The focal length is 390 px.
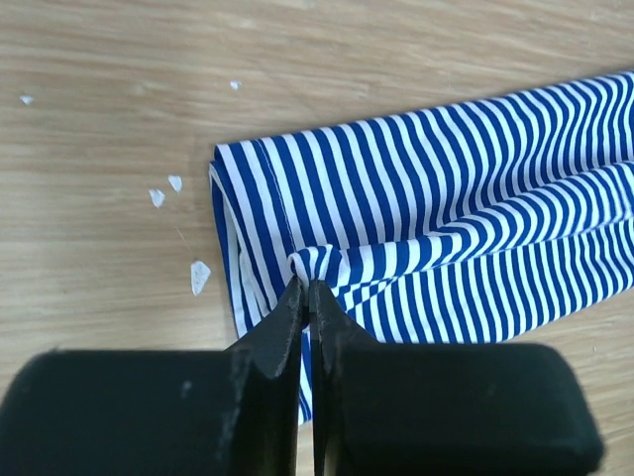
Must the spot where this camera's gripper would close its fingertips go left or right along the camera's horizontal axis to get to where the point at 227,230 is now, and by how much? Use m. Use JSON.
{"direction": "left", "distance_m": 0.039}

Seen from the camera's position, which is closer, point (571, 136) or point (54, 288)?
point (54, 288)

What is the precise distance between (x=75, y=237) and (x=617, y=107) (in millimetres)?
315

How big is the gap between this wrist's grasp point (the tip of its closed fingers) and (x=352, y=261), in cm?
3.0

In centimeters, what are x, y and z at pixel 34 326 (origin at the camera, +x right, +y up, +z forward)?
(-12.1, -3.7, 16.4)

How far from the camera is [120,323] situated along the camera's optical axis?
0.176 meters

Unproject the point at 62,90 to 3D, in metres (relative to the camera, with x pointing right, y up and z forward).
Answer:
(-0.102, 0.060, 0.153)

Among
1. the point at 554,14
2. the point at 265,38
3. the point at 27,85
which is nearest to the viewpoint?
the point at 27,85

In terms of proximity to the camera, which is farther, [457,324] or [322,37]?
[457,324]

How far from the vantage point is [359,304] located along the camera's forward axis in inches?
8.04

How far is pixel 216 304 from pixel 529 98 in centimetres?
21.0

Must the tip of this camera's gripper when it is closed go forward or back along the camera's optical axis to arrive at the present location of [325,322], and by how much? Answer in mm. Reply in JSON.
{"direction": "back", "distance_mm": 50}

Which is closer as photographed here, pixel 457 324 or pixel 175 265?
pixel 175 265

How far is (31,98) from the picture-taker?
15.0 cm

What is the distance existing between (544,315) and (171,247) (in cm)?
22.9

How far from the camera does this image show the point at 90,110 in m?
0.158

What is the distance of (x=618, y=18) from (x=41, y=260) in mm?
351

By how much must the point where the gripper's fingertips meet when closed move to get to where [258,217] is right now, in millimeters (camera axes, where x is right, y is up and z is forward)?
(-24, 28, 26)

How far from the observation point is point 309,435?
221mm

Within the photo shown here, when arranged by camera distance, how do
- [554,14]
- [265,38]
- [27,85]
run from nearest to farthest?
[27,85], [265,38], [554,14]

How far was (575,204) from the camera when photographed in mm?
223

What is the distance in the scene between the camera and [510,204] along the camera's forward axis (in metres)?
0.214

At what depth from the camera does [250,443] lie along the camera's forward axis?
0.148 feet

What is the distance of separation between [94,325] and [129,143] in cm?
8.2

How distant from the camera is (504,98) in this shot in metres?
0.222

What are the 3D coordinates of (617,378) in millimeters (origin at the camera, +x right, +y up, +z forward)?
(242, -112, 311)

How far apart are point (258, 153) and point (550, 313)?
0.694 feet
